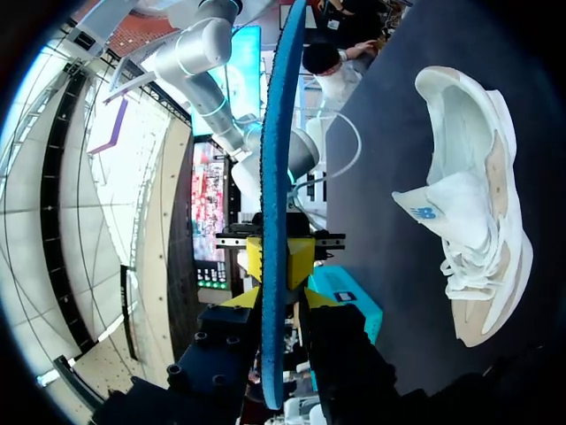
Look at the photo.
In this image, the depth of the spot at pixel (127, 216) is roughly 3959 mm.
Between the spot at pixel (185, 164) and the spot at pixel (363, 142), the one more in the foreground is the spot at pixel (363, 142).
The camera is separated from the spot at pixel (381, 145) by 391 mm.
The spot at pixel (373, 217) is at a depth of 456 mm.
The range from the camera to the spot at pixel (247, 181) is 355 mm.
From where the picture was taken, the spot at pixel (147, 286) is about 4291 mm away.
